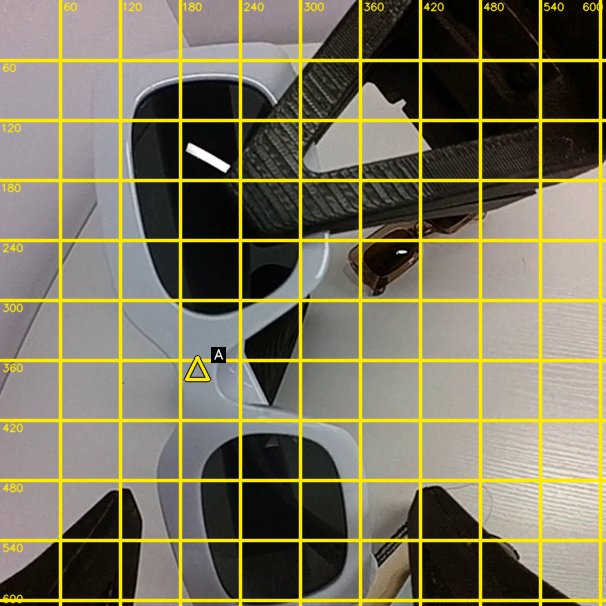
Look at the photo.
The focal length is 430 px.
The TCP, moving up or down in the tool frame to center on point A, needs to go 4.1 cm up.
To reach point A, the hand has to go left.
